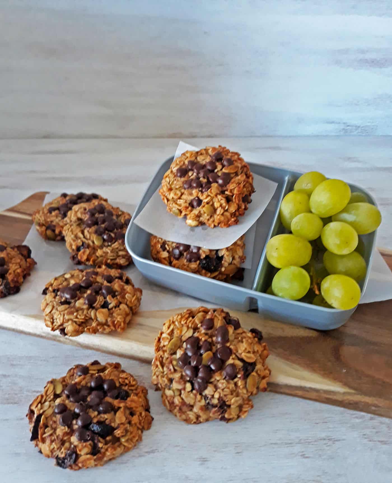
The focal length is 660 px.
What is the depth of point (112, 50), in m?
0.60
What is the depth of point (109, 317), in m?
0.46
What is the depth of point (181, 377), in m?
0.42
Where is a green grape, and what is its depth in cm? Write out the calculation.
Location: (360, 217)
Endpoints: (334, 214), (380, 220)
Size in pixels = √((380 - 334)² + (220 - 214)²) = 46 px
True size ≈ 3.2 cm
Distance from the camera = focal length · true size / size in pixels = 660 · 3.2 / 46 = 45.9 cm
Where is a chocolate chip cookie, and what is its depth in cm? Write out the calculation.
Location: (89, 415)
Endpoints: (30, 438), (146, 393)
Size in pixels = √((146 - 30)² + (438 - 393)²) = 124 px
True size ≈ 7.8 cm
Distance from the camera = focal length · true size / size in pixels = 660 · 7.8 / 124 = 41.5 cm
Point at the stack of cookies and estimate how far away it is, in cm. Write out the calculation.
Location: (208, 206)
Endpoints: (199, 274), (212, 148)
Size in pixels = √((212 - 199)² + (274 - 148)²) = 127 px
True size ≈ 8.7 cm
Distance from the camera = focal length · true size / size in pixels = 660 · 8.7 / 127 = 45.2 cm
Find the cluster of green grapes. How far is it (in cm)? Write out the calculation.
Location: (322, 242)
Endpoints: (313, 303), (330, 180)
Size in pixels = √((330 - 313)² + (303 - 180)²) = 124 px
True size ≈ 8.4 cm
Distance from the camera = focal length · true size / size in pixels = 660 · 8.4 / 124 = 44.7 cm
